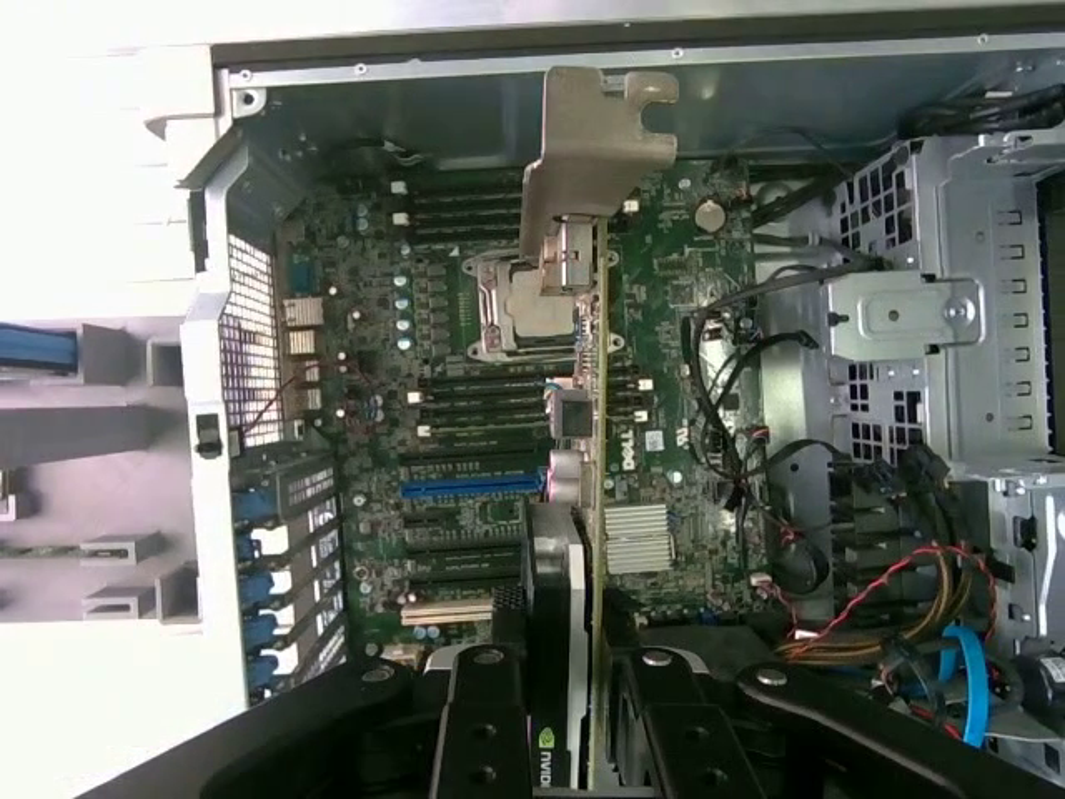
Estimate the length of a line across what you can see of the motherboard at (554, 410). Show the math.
True span: about 25.3 cm
Endpoints: (309, 419), (695, 406)
Span in pixels = sqrt((695 - 309)^2 + (419 - 406)^2) = 386 px
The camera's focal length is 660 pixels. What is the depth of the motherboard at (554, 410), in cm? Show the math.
Distance from the camera = focal length * true span / span in pixels = 660 * 25.3 / 386 = 43.3 cm
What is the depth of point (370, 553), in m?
0.435
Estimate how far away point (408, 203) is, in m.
0.420
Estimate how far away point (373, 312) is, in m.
0.430
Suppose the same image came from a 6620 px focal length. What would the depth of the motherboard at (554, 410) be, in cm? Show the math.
Distance from the camera = focal length * true span / span in pixels = 6620 * 25.3 / 386 = 433.9 cm
